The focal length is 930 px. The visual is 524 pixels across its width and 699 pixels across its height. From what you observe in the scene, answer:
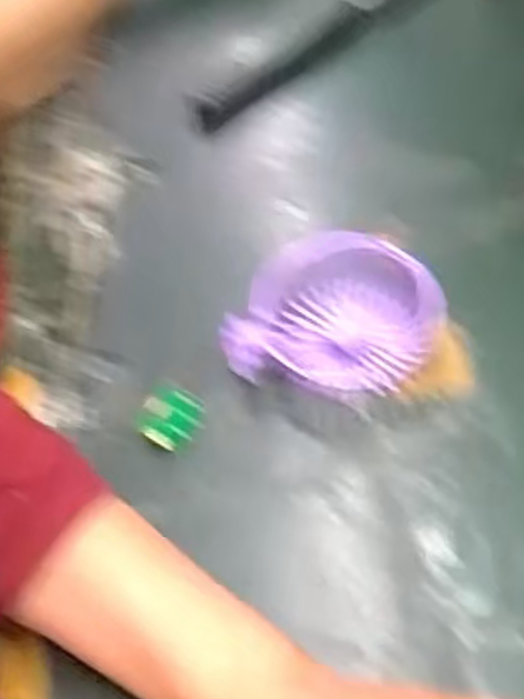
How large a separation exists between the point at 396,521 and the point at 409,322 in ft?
0.363

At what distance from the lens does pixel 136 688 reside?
1.257 feet

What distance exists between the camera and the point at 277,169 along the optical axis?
58.9 centimetres

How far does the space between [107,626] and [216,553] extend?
0.079 meters

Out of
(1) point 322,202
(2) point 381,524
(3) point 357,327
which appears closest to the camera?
(2) point 381,524

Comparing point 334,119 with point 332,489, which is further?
point 334,119

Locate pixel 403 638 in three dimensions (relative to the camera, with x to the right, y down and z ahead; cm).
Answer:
(6.4, 13.1, 41.3)

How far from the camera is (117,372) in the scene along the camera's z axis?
1.702 feet

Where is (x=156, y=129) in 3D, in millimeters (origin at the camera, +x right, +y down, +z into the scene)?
(-69, -145, 629)

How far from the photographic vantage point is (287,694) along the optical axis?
35.8 cm

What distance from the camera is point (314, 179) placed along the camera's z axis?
58.3 centimetres

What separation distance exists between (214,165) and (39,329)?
15.1cm

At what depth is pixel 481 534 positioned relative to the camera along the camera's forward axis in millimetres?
438

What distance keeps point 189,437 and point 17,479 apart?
112 millimetres

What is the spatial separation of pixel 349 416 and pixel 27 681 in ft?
0.664

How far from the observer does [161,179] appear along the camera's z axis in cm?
59.2

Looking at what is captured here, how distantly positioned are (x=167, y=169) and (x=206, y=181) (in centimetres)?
2.6

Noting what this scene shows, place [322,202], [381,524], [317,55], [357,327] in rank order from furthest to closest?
[317,55] → [322,202] → [357,327] → [381,524]

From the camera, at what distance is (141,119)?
63.7cm

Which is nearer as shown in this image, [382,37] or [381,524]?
[381,524]

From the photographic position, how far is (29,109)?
65.3 centimetres

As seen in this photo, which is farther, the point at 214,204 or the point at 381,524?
the point at 214,204

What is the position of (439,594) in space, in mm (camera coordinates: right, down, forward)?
(82, 114, 422)
